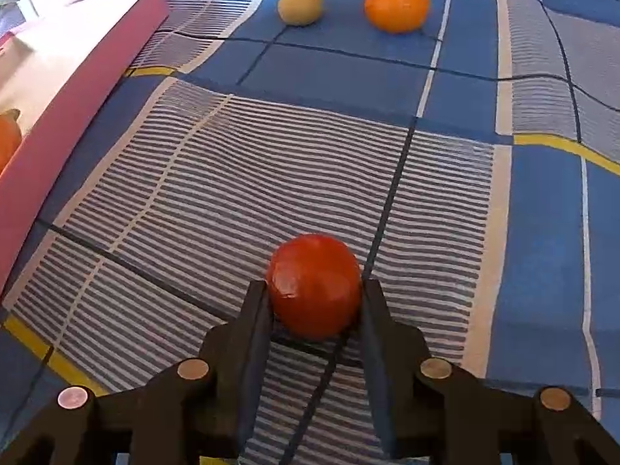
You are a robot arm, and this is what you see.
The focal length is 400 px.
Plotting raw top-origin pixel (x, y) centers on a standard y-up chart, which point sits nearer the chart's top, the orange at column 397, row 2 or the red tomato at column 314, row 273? the red tomato
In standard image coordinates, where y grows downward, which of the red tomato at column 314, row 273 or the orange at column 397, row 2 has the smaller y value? the orange
